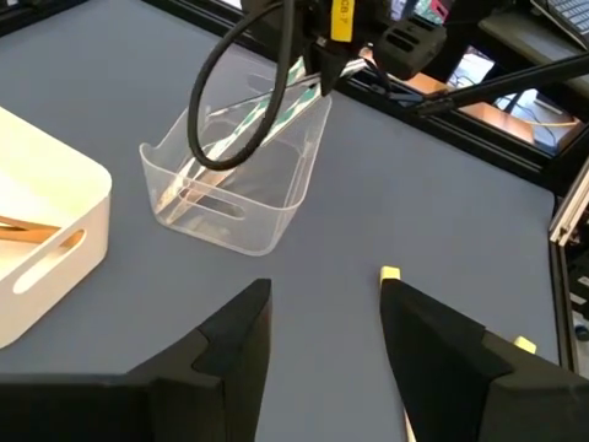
1. which one closer to camera, the point at (149, 409) or the point at (252, 80)?
the point at (149, 409)
2. distance from camera to the point at (71, 184)? Roughly is fine. Say it as you would aloud.
three hundred eleven millimetres
3. depth of the point at (174, 339)
Roughly is fine. Say it as you would aloud.
three hundred five millimetres
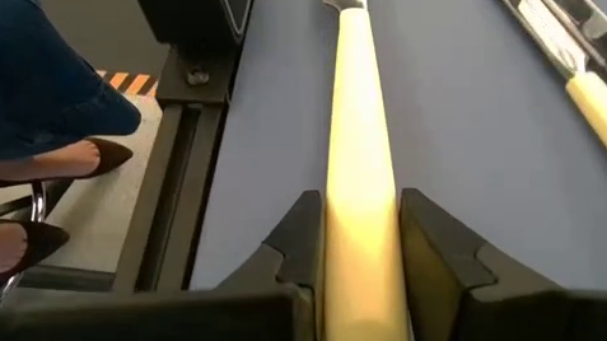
4. which one closer to camera, the point at (22, 227) or the point at (551, 251)?
the point at (551, 251)
5. distance from camera to the point at (294, 104)? Roughly is fine. Say it as you would aloud.
one hundred forty-nine millimetres
6. depth of the point at (208, 134)
Roughly is fine. Say it as you would aloud.
one hundred forty-one millimetres
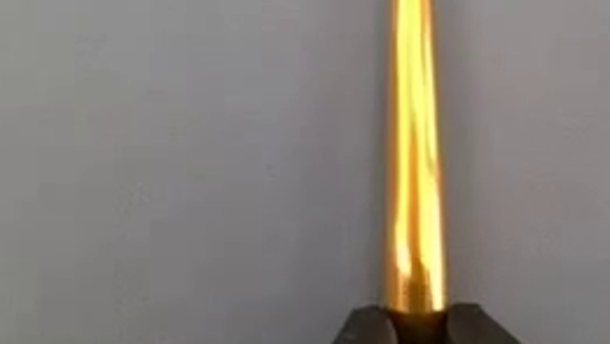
7. distance from camera to the point at (265, 157)? Roughly is fine. Say it as you would aloud.
one hundred five millimetres
8. depth of the point at (344, 54)
Roughly is fine. Say it as you would aloud.
one hundred five millimetres
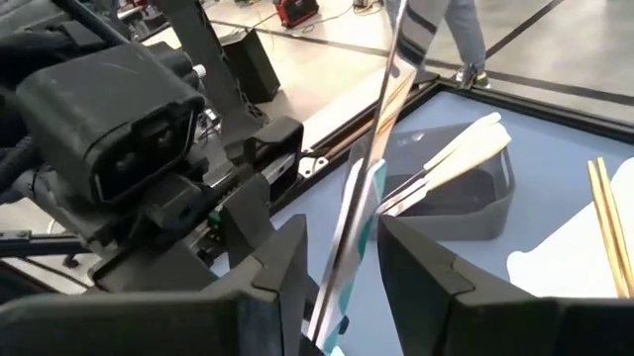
9. distance from camera to the point at (581, 238)? Roughly is fine. Say it as you would aloud.
three hundred twelve millimetres
10. depth of the point at (340, 39)
Roughly is fine. Say it as you would aloud.
three thousand three hundred six millimetres
